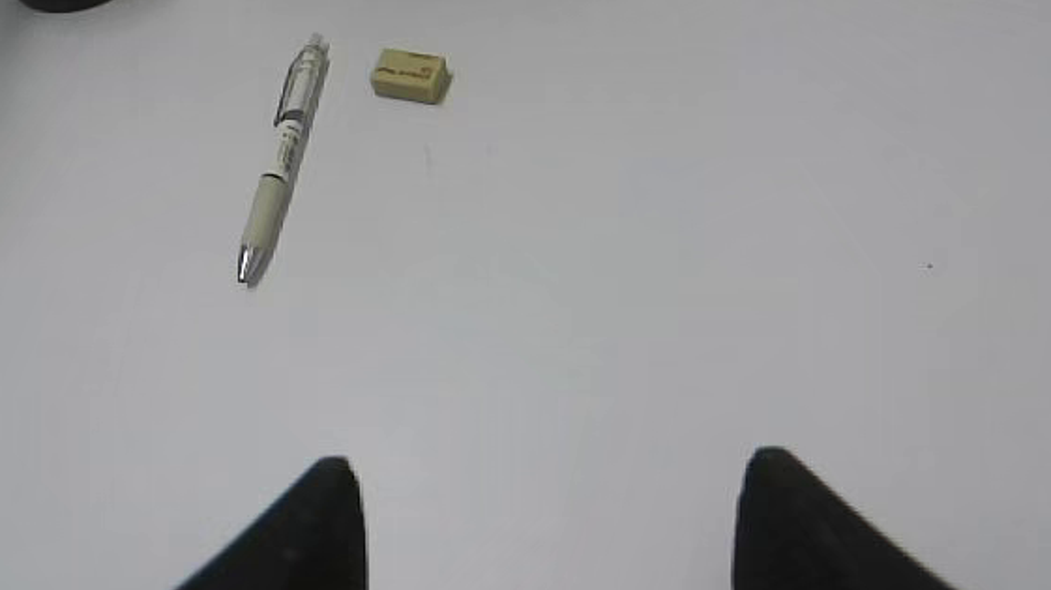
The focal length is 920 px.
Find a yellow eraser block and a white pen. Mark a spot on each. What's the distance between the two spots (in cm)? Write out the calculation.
Yellow eraser block: pixel (405, 75), depth ≈ 42.9 cm
White pen: pixel (306, 75), depth ≈ 44.5 cm
Offset across the image ≈ 5.1 cm
Depth offset = 44.5 - 42.9 = 1.6 cm
Total distance = √(offset across the image² + depth offset²) = √(5.1² + 1.6²) = 5.3 cm
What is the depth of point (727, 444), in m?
0.338
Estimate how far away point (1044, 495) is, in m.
0.321
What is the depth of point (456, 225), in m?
0.397
